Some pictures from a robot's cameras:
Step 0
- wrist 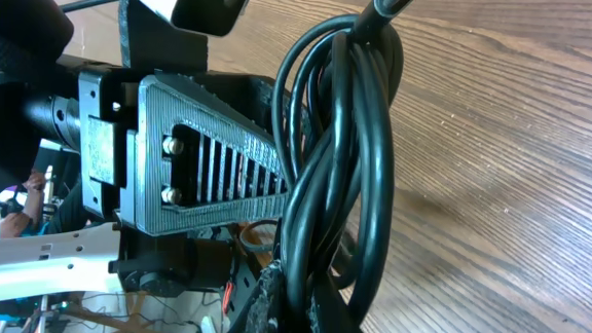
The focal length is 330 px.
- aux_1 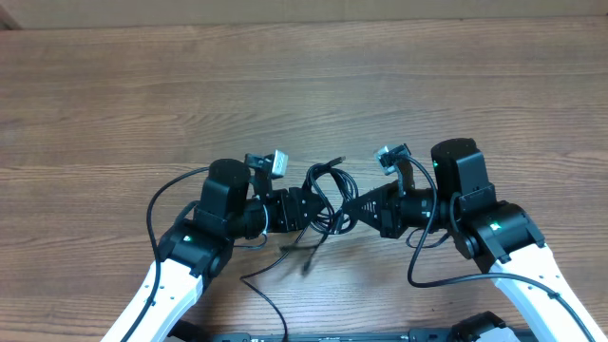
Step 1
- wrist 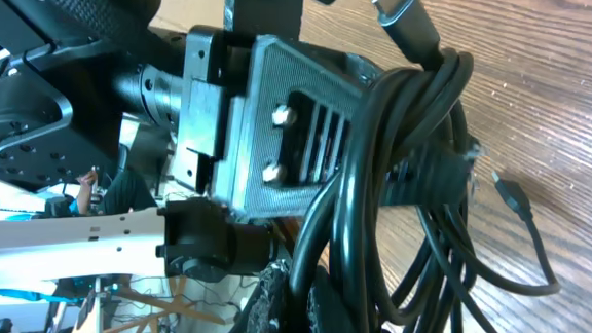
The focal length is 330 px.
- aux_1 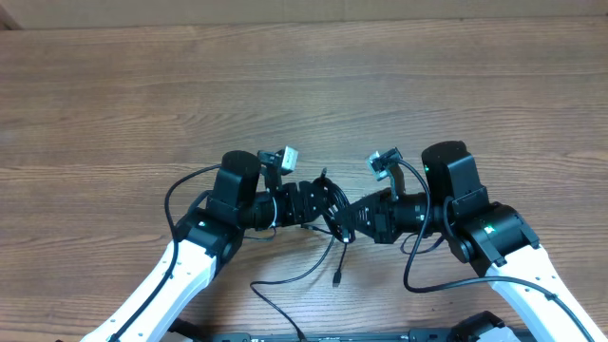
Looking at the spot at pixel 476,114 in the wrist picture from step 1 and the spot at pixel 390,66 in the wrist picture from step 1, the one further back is the spot at pixel 390,66 in the wrist picture from step 1.
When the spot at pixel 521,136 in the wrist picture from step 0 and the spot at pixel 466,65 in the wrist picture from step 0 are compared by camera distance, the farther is the spot at pixel 466,65 in the wrist picture from step 0.
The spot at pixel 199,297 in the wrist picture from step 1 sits 244.9 cm from the camera.
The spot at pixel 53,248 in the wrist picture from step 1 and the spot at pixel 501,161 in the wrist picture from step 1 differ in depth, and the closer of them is the spot at pixel 501,161 in the wrist picture from step 1.
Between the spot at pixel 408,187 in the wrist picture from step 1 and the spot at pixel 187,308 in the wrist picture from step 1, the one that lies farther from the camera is the spot at pixel 187,308 in the wrist picture from step 1.
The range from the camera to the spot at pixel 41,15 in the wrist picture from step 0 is 16.0 cm.
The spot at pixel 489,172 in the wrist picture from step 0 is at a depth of 27.0 cm.
